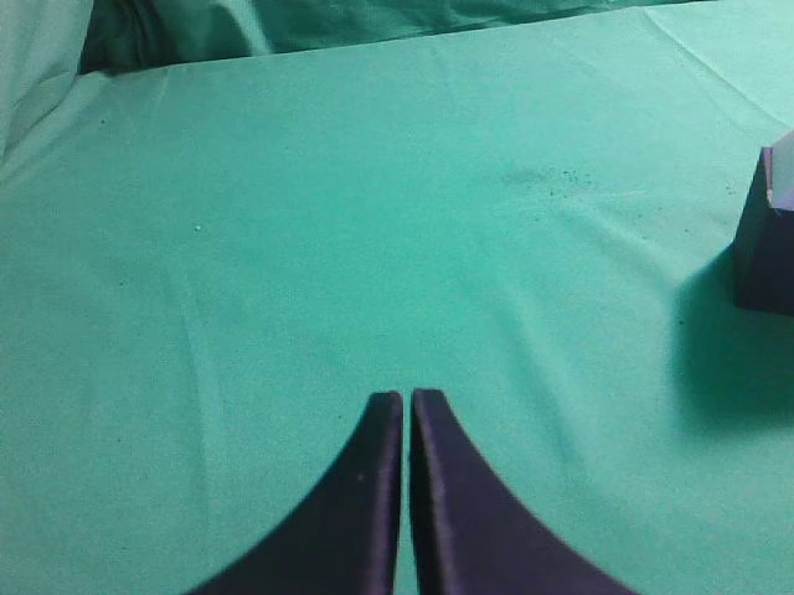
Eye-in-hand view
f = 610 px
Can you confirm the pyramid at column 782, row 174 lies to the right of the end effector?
Yes.
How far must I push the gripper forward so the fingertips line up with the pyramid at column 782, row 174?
198 millimeters.
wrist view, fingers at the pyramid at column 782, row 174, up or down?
Up.
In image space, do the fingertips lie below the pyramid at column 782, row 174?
Yes.
